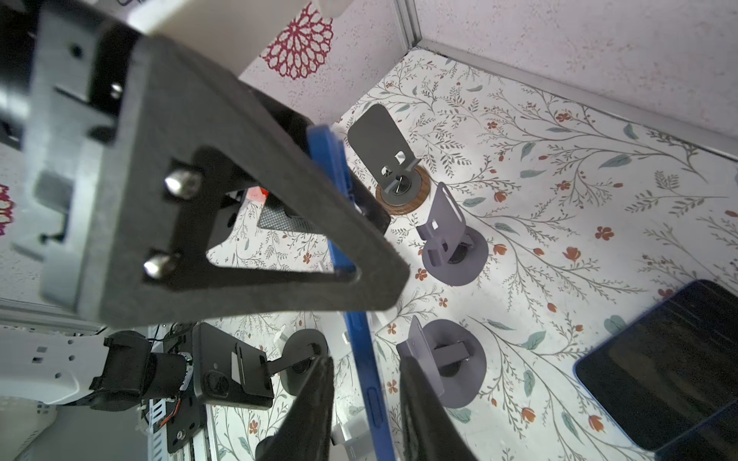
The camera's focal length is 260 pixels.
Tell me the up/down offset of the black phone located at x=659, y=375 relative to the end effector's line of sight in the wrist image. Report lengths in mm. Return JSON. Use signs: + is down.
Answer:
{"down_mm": 125}
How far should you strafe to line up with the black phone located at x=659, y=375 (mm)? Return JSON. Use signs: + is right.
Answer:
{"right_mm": 259}
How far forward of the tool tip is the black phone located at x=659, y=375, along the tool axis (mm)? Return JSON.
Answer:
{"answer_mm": 81}
